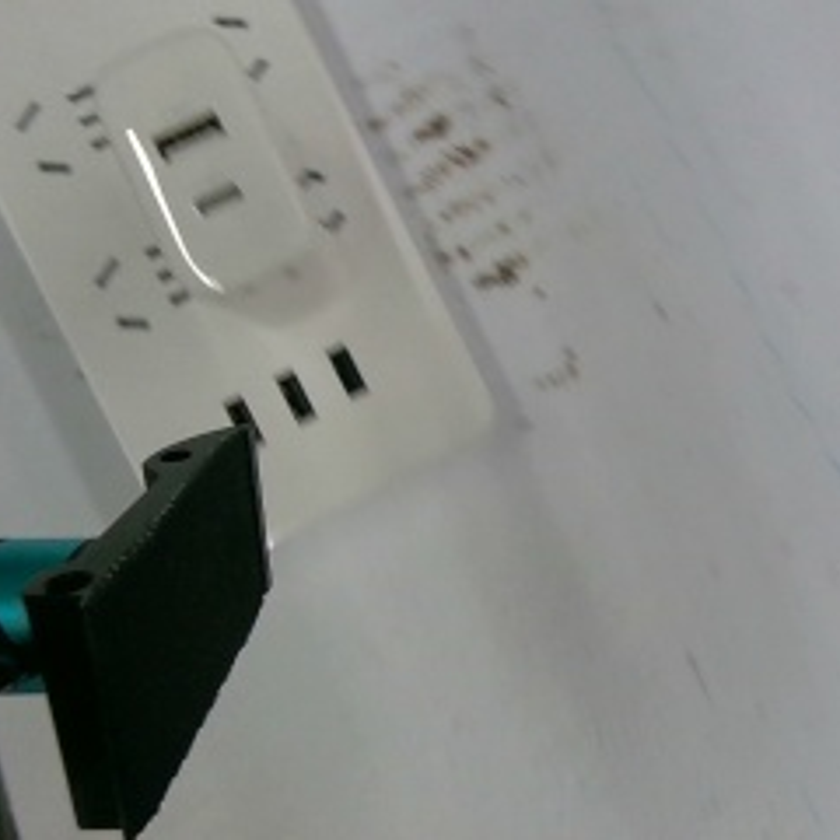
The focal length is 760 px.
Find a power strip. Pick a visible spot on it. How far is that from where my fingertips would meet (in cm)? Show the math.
Where the fingertips would meet: pixel (545, 463), depth ≈ 11.2 cm
Power strip: pixel (155, 120), depth ≈ 18.4 cm
Ahead = object depth − fingertip depth = 18.4 − 11.2 = 7.2 cm
Right of the fingertips ≈ -8.9 cm
Down from the fingertips ≈ -7.9 cm
Straight-line distance = √(ahead² + right² + down²) = √(7.2² + (-8.9)² + (-7.9)²) = 13.9 cm
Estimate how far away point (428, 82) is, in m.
0.217
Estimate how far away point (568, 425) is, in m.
0.220
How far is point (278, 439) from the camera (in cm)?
18.6
